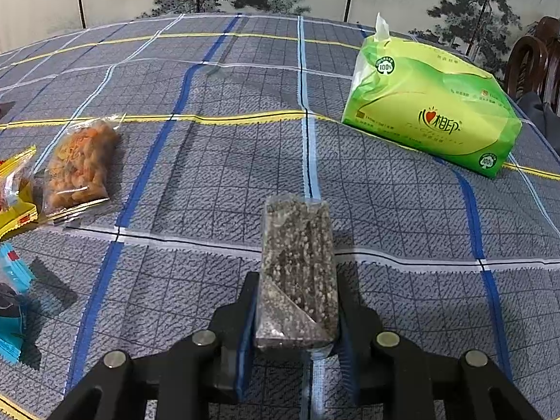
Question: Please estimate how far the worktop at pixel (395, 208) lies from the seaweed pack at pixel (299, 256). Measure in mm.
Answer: roughly 89 millimeters

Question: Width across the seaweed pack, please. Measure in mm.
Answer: roughly 27 millimeters

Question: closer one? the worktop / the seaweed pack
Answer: the seaweed pack

